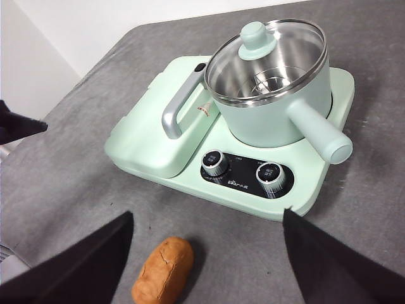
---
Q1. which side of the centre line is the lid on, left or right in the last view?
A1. Right.

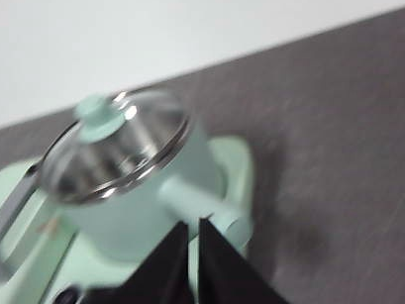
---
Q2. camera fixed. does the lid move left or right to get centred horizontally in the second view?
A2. Right.

